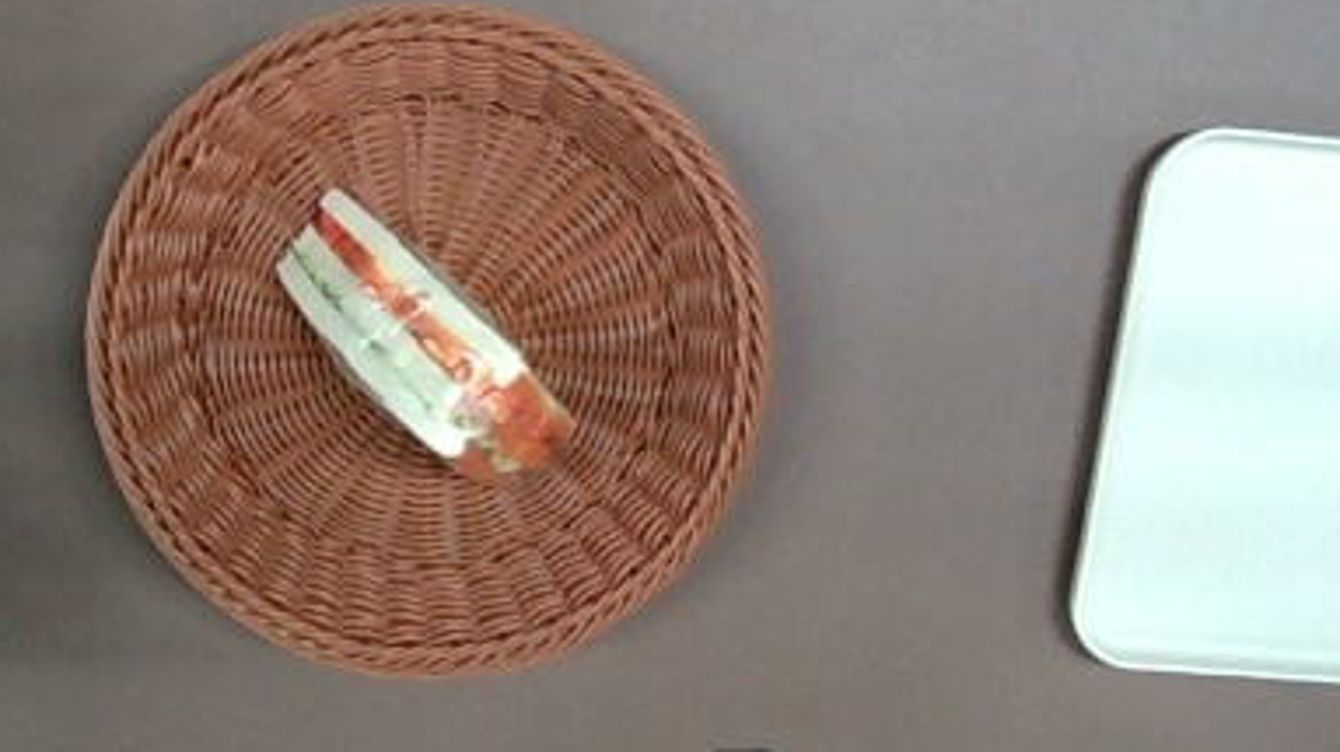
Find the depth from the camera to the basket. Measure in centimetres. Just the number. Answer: 61.3
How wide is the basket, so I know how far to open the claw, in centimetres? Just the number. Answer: 29.3
